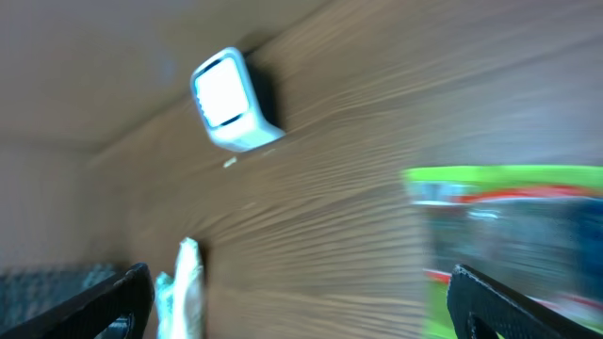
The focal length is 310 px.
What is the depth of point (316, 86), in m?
0.416
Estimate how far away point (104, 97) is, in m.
0.634
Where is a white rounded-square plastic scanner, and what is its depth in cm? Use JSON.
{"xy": [239, 128], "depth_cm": 41.7}
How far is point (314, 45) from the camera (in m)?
0.424
